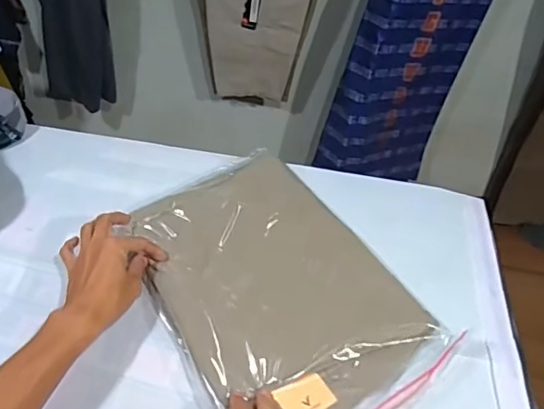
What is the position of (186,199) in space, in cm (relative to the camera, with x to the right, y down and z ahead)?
(-11.9, -0.8, 69.0)

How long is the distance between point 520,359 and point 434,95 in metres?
1.241

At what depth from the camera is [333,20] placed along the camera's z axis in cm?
168.7

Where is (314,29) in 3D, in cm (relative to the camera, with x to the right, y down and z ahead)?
(12.9, -56.8, 169.7)

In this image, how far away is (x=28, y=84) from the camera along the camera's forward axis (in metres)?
1.674

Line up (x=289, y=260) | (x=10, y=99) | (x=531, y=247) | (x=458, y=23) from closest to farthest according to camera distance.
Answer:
(x=289, y=260)
(x=10, y=99)
(x=458, y=23)
(x=531, y=247)

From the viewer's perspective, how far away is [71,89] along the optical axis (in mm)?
1637

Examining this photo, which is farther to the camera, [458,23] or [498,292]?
[458,23]

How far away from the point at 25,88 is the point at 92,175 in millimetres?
1199

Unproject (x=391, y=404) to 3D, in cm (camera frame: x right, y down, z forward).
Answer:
(11.2, 19.7, 56.2)

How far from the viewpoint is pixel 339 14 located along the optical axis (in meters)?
1.680

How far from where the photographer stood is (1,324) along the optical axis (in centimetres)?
56.5

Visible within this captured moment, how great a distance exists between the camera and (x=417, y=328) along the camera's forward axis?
60.9 cm

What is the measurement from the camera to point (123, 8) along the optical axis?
1.571 metres

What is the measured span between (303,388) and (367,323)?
0.103 meters

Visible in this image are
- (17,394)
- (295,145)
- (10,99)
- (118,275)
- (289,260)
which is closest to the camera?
(17,394)

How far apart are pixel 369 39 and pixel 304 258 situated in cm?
100.1

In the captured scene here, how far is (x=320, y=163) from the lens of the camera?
5.690 ft

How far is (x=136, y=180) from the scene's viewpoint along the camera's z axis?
70.0 cm

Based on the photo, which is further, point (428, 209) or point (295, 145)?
point (295, 145)

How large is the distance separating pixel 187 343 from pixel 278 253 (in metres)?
0.158

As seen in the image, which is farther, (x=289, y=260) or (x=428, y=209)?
(x=428, y=209)

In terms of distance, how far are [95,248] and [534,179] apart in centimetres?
172.8
